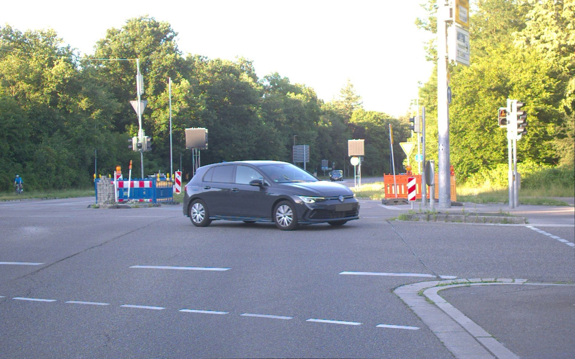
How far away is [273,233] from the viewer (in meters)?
20.0

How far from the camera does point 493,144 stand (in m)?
59.7

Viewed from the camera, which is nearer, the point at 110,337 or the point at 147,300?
the point at 110,337

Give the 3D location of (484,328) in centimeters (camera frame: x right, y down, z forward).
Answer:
(180, 138, 931)

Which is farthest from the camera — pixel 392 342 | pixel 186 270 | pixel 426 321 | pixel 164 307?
pixel 186 270

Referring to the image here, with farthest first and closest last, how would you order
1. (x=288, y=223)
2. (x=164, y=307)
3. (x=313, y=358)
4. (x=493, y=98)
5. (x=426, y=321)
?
(x=493, y=98) > (x=288, y=223) > (x=164, y=307) > (x=426, y=321) > (x=313, y=358)

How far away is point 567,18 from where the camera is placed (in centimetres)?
6406

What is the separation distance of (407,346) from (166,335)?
6.78 feet

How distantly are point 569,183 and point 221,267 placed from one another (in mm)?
37367

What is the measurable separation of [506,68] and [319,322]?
54.5 m

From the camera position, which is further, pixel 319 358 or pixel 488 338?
pixel 488 338

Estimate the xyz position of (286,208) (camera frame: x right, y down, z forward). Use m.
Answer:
(0.02, 0.66, 21.01)

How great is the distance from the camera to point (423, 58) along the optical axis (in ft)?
255

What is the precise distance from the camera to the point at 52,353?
26.5 feet

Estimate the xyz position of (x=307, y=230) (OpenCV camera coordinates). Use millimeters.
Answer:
(447, 1106, 21012)

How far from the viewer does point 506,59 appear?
6466 cm

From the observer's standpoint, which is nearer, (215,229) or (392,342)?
(392,342)

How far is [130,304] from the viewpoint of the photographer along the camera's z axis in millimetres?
10750

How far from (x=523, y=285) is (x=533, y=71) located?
165 ft

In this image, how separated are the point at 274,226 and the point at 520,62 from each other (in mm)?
45032

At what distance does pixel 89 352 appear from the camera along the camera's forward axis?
26.6ft

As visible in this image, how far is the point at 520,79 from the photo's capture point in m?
60.9

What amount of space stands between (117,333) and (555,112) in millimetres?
57345
